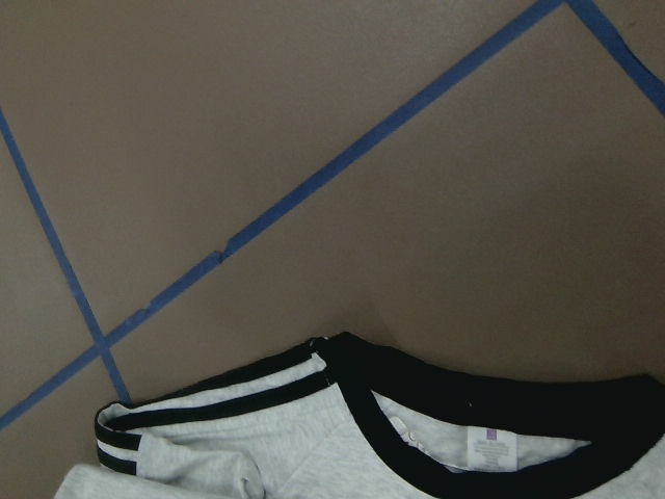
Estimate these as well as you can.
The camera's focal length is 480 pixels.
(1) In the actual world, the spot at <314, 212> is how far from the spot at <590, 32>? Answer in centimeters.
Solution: 18.5 centimetres
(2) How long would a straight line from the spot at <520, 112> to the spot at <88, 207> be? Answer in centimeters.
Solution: 32.3 centimetres
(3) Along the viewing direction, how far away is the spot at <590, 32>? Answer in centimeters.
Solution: 25.9 centimetres
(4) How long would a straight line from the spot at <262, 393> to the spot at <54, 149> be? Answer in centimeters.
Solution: 27.1 centimetres
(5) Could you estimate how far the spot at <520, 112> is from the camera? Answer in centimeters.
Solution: 27.0 centimetres
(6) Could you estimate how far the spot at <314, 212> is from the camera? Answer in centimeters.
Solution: 31.1 centimetres
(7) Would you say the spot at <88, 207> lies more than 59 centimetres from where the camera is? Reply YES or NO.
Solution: NO
